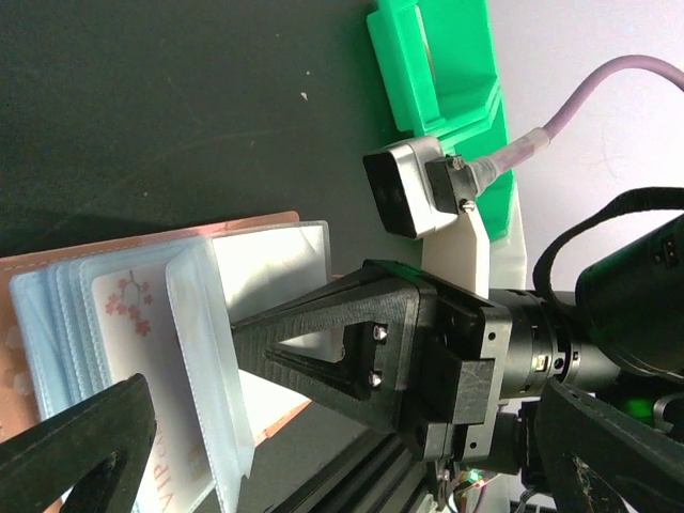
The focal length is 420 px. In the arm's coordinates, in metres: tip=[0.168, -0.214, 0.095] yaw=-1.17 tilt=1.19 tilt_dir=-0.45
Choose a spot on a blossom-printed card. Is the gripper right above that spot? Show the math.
Blossom-printed card: at (131, 298)
Going straight down, the gripper lands at: (186, 391)
Gap right in the picture ≈ -0.013 m
Gap up in the picture ≈ 0.026 m
Picture right, in the arm's axes = (cos(yaw), sin(yaw)) = (cos(-1.17), sin(-1.17)) = (0.390, -0.921)
Picture up, in the arm's axes = (-sin(yaw), cos(yaw)) = (0.921, 0.390)
Move = gap right × picture right + gap up × picture up = -0.013 × (0.390, -0.921) + 0.026 × (0.921, 0.390) = (0.019, 0.022) m
Target = tip + move = (0.168, -0.214) + (0.019, 0.022) = (0.187, -0.192) m
Distance to move = √(0.019² + 0.022²) = 0.029 m
Lined up (within 0.02 m)? 0.029 ≥ 0.02, so no
